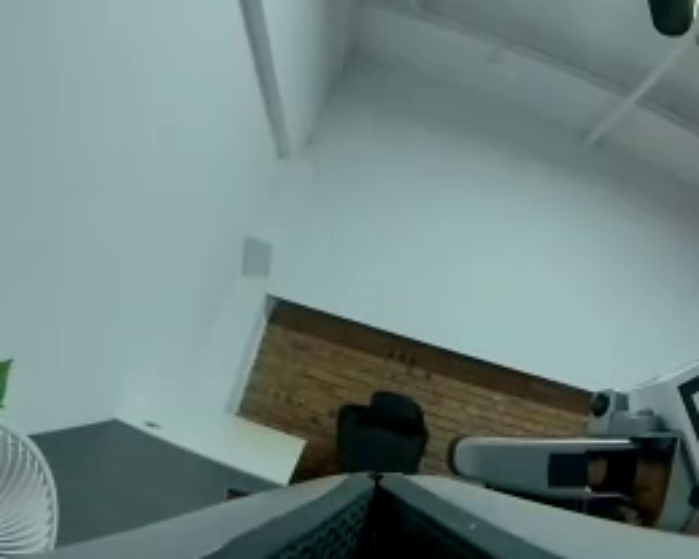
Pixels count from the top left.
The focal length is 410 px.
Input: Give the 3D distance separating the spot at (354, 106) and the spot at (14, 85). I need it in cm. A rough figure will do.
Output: 216cm
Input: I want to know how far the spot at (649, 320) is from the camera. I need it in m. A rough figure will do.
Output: 2.24m
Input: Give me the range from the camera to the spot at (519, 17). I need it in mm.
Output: 2031mm
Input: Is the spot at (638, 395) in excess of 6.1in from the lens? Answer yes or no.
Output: Yes
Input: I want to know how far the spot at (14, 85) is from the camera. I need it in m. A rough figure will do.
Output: 0.55m
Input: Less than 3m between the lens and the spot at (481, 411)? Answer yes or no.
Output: Yes
